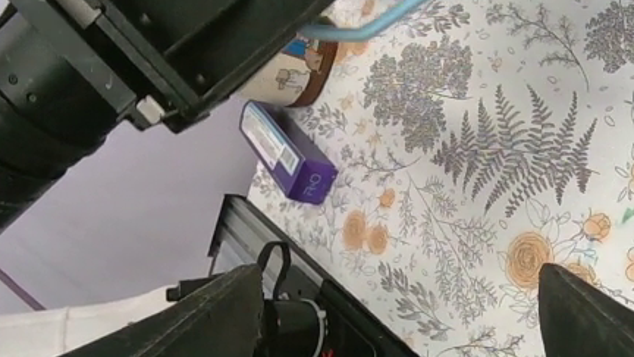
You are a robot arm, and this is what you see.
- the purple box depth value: 592 mm
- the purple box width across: 60 mm
